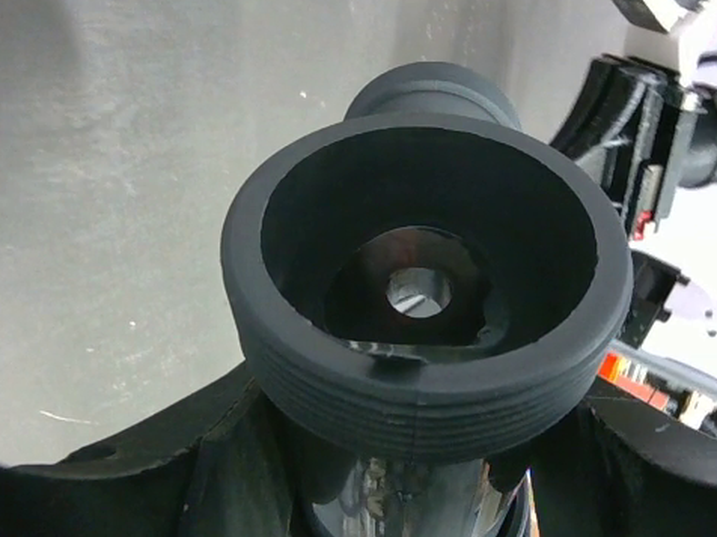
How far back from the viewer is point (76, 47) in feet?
0.727

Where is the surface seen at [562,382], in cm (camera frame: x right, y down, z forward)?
(2.5, 1.4, 7.1)

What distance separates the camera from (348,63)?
1.068 feet

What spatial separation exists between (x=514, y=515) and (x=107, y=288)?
206 millimetres

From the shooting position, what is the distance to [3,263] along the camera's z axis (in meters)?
0.232

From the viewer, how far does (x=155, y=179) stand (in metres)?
0.266

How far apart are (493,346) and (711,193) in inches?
30.65

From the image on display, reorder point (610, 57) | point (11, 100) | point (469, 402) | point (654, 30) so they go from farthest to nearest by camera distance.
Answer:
1. point (610, 57)
2. point (654, 30)
3. point (11, 100)
4. point (469, 402)

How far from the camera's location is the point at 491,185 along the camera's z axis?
104 mm

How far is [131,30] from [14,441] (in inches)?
7.06

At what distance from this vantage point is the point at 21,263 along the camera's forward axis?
9.36 inches

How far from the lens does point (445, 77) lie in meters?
0.158

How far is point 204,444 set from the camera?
0.081 m

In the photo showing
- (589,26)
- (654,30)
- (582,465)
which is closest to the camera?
(582,465)

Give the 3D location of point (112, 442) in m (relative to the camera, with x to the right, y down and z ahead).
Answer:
(-0.033, 0.024, 0.083)

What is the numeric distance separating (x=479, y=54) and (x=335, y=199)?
0.354 meters

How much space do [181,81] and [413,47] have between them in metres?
0.161

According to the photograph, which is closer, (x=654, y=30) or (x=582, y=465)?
(x=582, y=465)

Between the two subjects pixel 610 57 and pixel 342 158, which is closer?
pixel 342 158

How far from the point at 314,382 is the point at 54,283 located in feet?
0.704

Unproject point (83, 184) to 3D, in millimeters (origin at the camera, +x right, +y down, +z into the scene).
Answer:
(-109, -34, 243)

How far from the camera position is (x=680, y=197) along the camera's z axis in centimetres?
77.5

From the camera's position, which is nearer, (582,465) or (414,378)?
(414,378)
